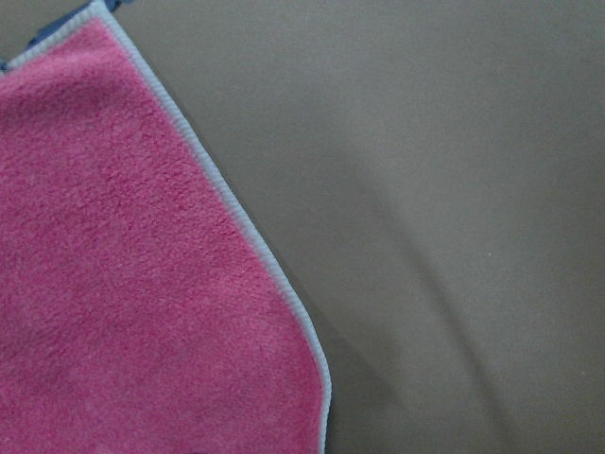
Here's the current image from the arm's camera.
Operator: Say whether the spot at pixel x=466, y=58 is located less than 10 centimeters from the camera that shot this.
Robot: No.
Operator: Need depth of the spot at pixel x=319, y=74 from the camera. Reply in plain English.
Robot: Approximately 20.0 centimeters.
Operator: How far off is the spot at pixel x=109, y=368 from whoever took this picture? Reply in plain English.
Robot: Looks like 20.0 centimeters.
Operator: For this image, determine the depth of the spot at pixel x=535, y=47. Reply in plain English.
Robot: It's roughly 19.6 centimeters from the lens.
